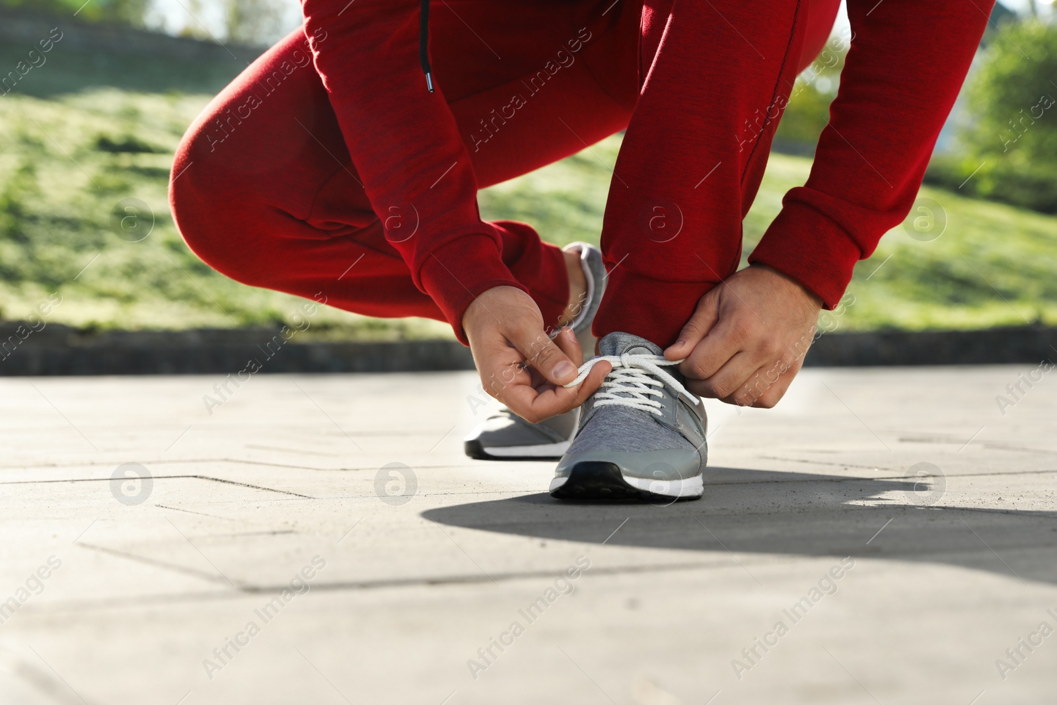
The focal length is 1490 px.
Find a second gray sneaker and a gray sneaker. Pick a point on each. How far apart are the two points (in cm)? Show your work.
Second gray sneaker: pixel (635, 430), depth: about 109.4 cm
Gray sneaker: pixel (556, 428), depth: about 144.5 cm
Difference across the image: about 5.4 cm
Depth difference = 144.5 - 109.4 = 35.1 cm
Total distance = sqrt(difference across the image^2 + depth difference^2) = sqrt(5.4^2 + 35.1^2) = 35.5 cm
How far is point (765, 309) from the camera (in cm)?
111.2
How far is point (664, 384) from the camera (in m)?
1.126
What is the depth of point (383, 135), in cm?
115.8
